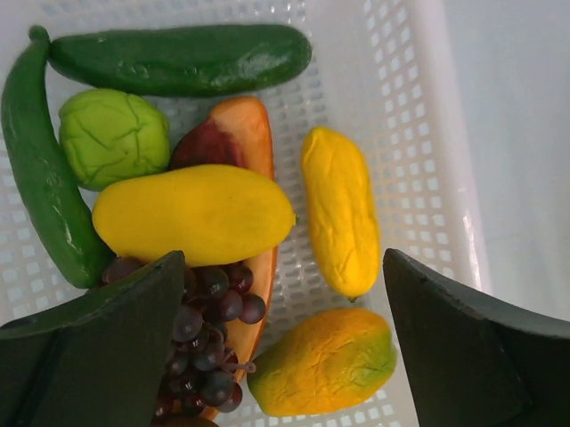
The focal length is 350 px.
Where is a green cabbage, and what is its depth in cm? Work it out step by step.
Location: (114, 135)
Edges: (63, 150), (166, 118)
Size in the image = √((166 − 63)² + (150 − 118)²) = 108 px
Real size ≈ 6.3 cm
Distance from the camera = focal length × real size / size in the image = 350 × 6.3 / 108 = 20.4 cm
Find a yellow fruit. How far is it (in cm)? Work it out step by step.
Location: (340, 209)
Edges: (325, 127), (356, 298)
Size in the image = √((356 − 325)² + (298 − 127)²) = 174 px
Real size ≈ 12.1 cm
Distance from the camera = focal length × real size / size in the image = 350 × 12.1 / 174 = 24.3 cm
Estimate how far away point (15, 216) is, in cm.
19.7
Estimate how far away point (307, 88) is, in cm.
27.0
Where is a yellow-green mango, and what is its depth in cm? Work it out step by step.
Location: (322, 360)
Edges: (247, 384), (392, 343)
Size in the image = √((392 − 247)² + (384 − 343)²) = 151 px
Real size ≈ 10.0 cm
Distance from the camera = focal length × real size / size in the image = 350 × 10.0 / 151 = 23.2 cm
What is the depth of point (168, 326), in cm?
12.8
